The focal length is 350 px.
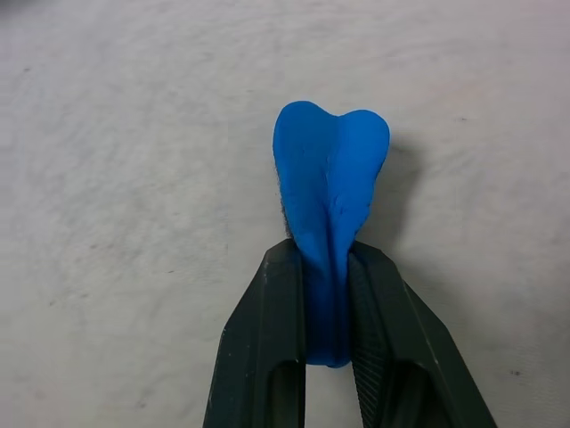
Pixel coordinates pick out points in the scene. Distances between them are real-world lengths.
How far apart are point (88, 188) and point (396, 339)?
12.2 centimetres

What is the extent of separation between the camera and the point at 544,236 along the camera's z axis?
10.5cm

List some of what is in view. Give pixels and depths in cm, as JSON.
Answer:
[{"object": "blue eraser", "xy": [329, 178], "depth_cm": 9.6}]

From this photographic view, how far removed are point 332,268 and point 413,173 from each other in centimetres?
5.1

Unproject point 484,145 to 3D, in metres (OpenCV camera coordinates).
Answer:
(0.068, -0.023, 0.116)

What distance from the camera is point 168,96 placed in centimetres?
14.1

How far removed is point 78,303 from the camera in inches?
4.75

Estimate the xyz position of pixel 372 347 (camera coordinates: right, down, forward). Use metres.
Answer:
(0.017, 0.025, 0.066)

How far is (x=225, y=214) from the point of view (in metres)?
0.122

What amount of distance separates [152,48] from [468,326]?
157 mm

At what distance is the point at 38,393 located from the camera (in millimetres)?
113

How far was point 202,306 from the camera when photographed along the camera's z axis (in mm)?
114

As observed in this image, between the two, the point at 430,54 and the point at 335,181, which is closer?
the point at 335,181

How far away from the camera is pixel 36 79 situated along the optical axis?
0.501 feet

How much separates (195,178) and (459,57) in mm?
106

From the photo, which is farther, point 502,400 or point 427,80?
point 427,80

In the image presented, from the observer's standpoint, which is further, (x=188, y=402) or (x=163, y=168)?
(x=163, y=168)

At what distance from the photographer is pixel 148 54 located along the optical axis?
0.486 ft
